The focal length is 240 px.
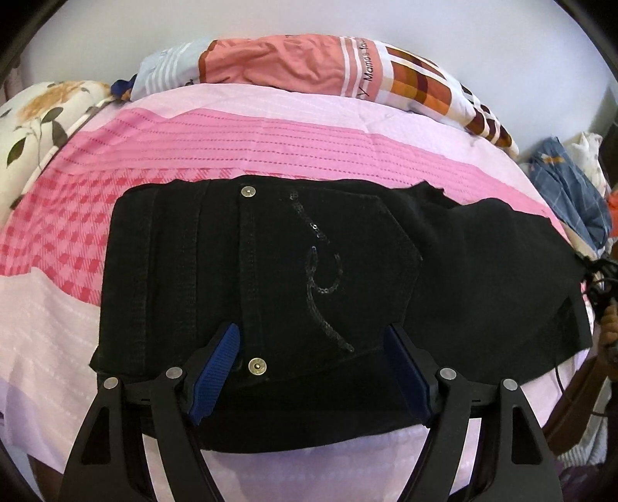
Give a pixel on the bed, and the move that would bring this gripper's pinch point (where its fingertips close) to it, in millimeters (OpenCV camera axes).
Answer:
(232,139), offset (-95, -184, 122)

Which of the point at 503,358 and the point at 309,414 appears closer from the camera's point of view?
the point at 309,414

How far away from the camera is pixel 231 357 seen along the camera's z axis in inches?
3.86

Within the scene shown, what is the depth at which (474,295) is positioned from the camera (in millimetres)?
152

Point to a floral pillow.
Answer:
(35, 124)

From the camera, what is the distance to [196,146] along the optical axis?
23.8 cm

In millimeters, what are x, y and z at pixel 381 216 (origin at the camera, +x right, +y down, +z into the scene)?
(51, -32, 162)

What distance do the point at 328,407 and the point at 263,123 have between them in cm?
32.6

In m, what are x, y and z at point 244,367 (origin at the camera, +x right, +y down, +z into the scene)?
(-0.033, 0.053, 0.108)

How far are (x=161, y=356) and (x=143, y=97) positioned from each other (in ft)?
1.539

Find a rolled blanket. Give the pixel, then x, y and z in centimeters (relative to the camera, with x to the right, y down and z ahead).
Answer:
[309,66], at (0.0, -36.8, 33.6)

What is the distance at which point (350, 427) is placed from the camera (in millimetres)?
108

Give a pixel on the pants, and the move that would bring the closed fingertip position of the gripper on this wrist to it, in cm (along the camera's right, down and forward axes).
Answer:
(270,278), offset (-2.1, -2.5, -0.2)

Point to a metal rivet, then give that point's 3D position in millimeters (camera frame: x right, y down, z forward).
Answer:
(257, 366), at (-26, 53, 110)

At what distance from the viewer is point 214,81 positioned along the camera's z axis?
32.9cm

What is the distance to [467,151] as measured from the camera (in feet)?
1.276

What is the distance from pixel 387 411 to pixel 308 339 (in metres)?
0.064

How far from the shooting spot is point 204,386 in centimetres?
6.9

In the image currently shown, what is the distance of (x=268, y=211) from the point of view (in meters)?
0.148

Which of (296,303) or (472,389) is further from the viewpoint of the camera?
(296,303)

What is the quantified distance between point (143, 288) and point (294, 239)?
0.096 metres

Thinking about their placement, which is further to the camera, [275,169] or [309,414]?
[275,169]
